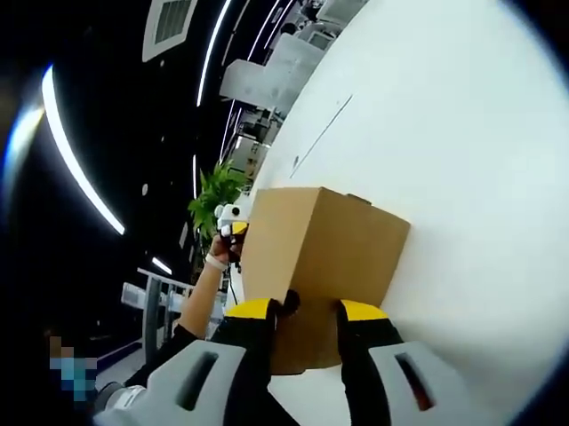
Question: the depth at the point at (286, 218)? A rough figure will do. Answer in a sentence.
Answer: From where the picture was taken, the point at (286, 218) is about 0.13 m away.

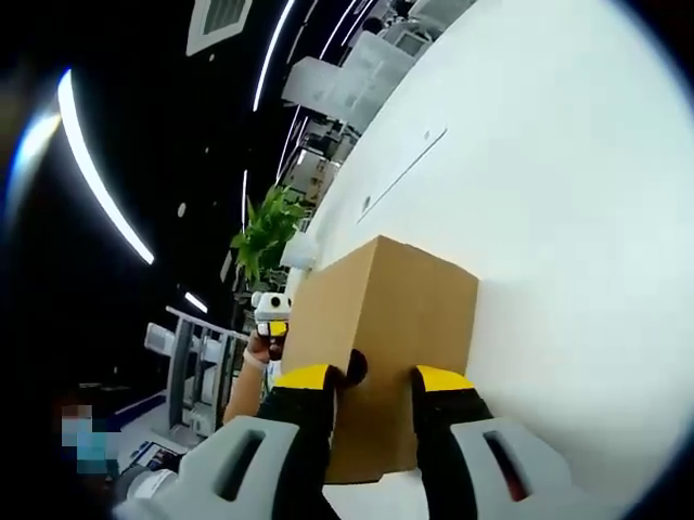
Question: the depth at the point at (454, 418)? A rough figure will do. Answer in a sentence.
Answer: From where the picture was taken, the point at (454, 418) is about 0.06 m away.

